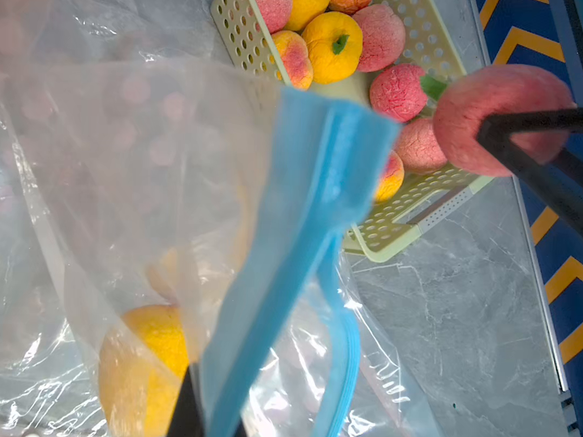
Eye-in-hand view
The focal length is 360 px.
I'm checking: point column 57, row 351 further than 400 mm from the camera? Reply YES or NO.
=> NO.
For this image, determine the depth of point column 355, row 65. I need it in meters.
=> 0.391 m.
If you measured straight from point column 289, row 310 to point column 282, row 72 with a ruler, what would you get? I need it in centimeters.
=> 26.4 cm.
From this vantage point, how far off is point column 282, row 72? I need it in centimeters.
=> 30.8 cm.
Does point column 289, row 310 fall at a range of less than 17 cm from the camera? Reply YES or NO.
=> YES.
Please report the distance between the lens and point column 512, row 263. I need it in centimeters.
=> 57.3 cm.
